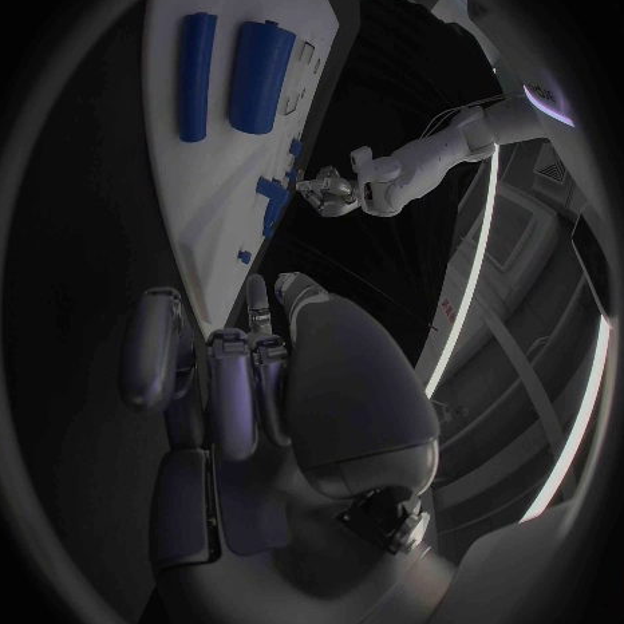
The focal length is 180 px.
The real-world distance between the spot at (213, 209) and the spot at (229, 237) is approximately 1.6in.
Looking through the camera, the spot at (229, 237) is about 6.0in away.
Relative to the camera, the spot at (168, 198) sits at a depth of 2.9in.
